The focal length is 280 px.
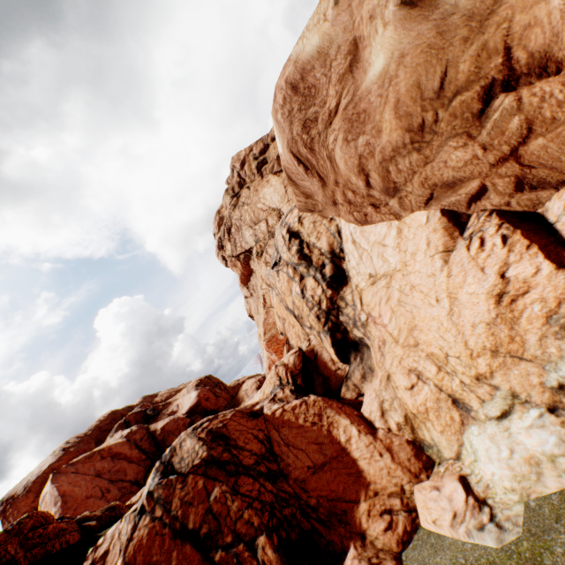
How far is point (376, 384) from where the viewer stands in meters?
10.1

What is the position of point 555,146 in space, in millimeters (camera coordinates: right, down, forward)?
(5629, -2792, 5820)

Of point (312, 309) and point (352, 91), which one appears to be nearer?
point (352, 91)

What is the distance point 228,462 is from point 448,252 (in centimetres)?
931

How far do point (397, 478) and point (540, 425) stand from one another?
146 inches

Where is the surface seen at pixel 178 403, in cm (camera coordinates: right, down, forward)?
(-1961, 2278, 5341)

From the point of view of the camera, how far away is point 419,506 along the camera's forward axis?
6648 millimetres

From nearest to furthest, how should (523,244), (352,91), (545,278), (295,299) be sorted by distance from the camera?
(545,278) < (523,244) < (352,91) < (295,299)

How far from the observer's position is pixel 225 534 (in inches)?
297

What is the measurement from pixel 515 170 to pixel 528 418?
216 inches

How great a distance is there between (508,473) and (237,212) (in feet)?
107

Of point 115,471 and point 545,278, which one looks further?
point 115,471

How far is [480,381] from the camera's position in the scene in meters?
6.69

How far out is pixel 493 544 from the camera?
492 centimetres

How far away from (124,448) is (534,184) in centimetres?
5184

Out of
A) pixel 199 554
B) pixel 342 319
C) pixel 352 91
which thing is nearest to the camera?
pixel 199 554

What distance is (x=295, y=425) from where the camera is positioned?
34.1ft

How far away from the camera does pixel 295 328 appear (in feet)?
56.3

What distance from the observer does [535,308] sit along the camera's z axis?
5.78 meters

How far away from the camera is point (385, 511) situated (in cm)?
700

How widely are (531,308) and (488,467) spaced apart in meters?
3.48

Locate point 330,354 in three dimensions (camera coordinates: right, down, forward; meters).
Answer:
(2.26, 3.38, 13.27)

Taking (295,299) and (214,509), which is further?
(295,299)
